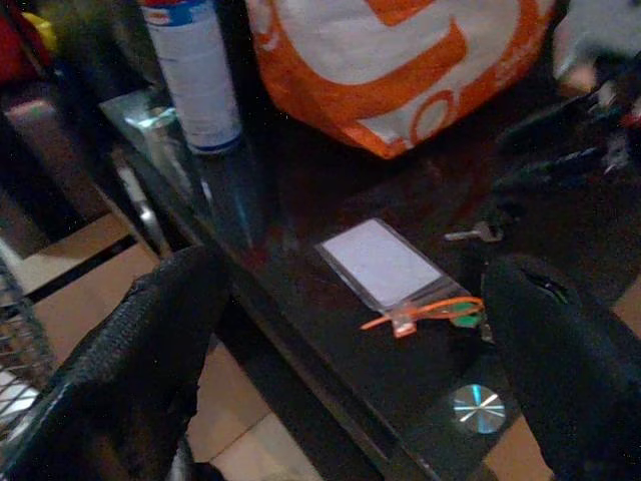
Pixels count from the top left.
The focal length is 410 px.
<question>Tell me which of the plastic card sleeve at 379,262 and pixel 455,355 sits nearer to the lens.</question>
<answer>The nearer one is pixel 455,355.</answer>
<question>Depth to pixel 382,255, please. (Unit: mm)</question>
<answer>Close to 318 mm.</answer>
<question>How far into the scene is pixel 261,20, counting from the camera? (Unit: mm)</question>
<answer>351 mm from the camera.</answer>
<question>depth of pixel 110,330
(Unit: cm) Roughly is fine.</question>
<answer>It's 6 cm away.</answer>
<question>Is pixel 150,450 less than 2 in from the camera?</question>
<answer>Nope</answer>
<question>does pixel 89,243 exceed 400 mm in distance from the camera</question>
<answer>Yep</answer>
